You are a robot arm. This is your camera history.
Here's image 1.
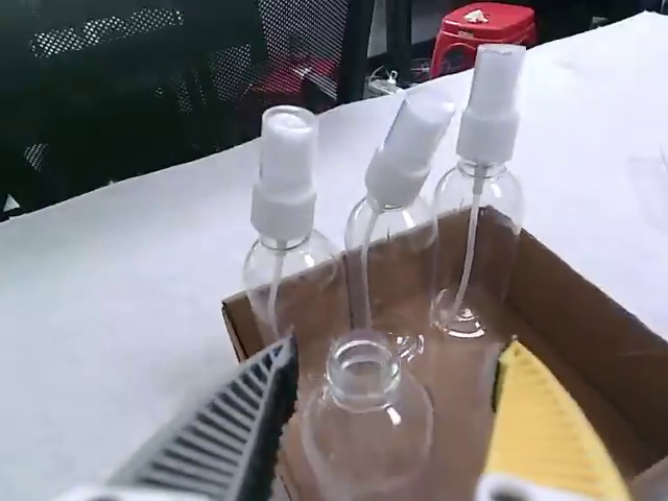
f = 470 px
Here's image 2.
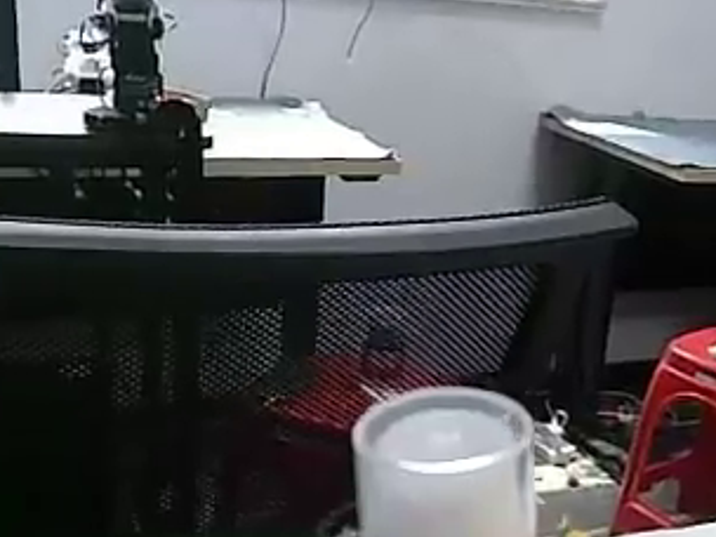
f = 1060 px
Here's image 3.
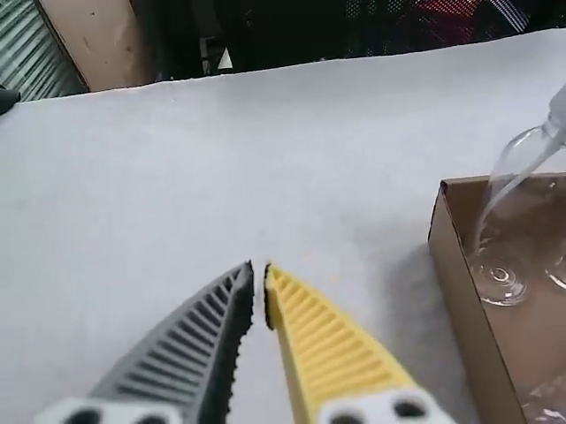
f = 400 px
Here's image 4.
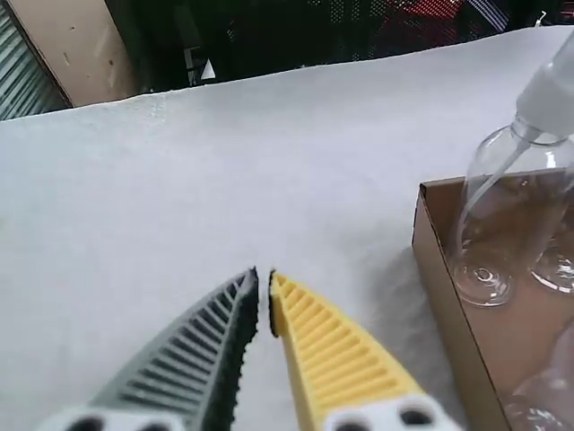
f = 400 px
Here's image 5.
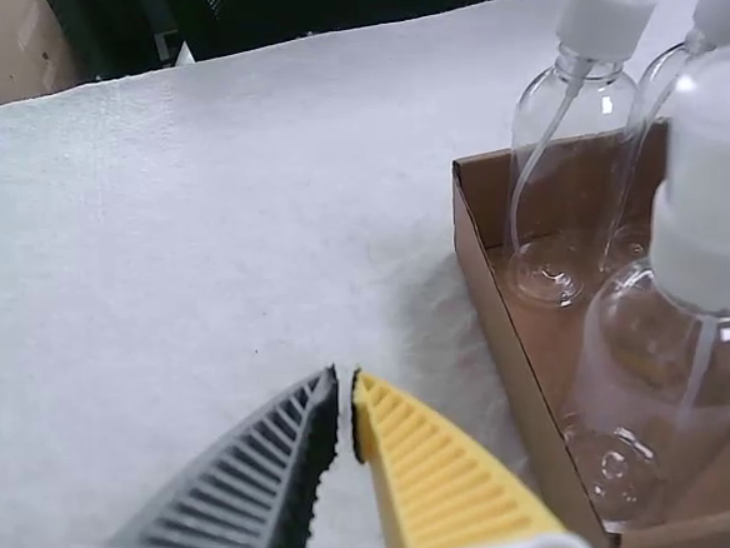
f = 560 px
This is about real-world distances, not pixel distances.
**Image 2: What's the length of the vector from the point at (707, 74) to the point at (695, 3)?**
5.6 inches

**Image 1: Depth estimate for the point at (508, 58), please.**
6.7 inches

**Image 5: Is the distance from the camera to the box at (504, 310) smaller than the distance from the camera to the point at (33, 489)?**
yes

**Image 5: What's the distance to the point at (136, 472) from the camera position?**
8.3 inches

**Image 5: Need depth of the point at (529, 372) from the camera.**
6.6 inches

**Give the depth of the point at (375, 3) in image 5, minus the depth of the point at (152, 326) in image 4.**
11.1 inches

